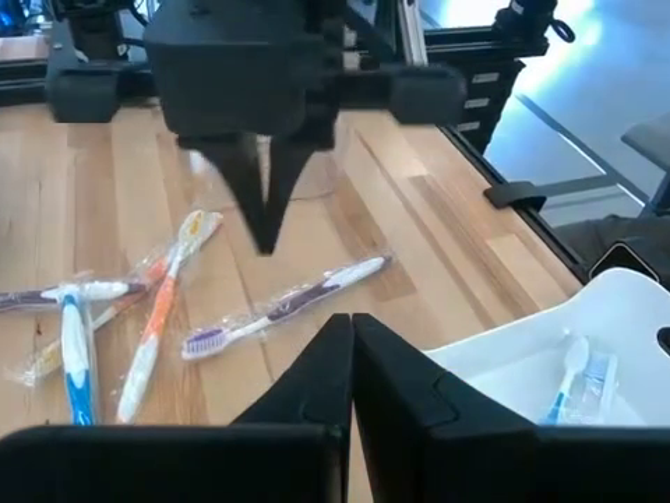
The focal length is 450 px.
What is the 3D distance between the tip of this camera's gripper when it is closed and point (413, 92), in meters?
0.120

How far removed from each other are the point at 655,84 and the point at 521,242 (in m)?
3.021

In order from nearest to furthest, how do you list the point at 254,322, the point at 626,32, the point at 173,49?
the point at 173,49 < the point at 254,322 < the point at 626,32

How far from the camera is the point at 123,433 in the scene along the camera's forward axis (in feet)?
0.108

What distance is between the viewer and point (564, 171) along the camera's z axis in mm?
2017

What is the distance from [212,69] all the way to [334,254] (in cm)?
25.7

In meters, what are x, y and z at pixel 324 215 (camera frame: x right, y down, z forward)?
(-0.010, -0.033, 0.418)

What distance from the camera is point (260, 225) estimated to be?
0.240 meters

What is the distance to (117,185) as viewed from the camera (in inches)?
16.46

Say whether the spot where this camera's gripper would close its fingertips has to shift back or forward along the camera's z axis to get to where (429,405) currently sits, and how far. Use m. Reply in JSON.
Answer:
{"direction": "back", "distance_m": 0.046}

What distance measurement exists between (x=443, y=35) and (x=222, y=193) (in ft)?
1.508

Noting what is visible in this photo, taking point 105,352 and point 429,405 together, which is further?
point 105,352

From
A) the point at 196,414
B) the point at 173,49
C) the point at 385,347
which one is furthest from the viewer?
the point at 196,414

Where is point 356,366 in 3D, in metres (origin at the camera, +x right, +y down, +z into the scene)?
(0.004, 0.022, 0.087)

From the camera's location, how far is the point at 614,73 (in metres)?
2.780

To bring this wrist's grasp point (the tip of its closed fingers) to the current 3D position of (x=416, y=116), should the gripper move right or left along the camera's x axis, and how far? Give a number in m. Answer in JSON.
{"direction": "right", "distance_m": 0.029}

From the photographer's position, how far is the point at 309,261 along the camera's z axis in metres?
0.377

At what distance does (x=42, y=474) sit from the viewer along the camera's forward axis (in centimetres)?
3.3

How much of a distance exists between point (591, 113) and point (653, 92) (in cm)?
56.9

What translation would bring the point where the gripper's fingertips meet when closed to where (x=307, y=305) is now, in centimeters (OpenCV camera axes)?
(-2.7, 2.1, 23.6)

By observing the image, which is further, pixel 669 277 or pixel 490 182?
pixel 490 182

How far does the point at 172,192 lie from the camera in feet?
1.377

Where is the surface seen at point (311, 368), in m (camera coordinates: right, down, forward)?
(-0.004, 0.019, 0.074)

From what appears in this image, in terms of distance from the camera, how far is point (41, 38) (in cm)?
59.1

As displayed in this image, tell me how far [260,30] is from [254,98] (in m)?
0.020

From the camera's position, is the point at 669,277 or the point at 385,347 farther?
the point at 669,277

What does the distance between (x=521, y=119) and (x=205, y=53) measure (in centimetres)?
244.1
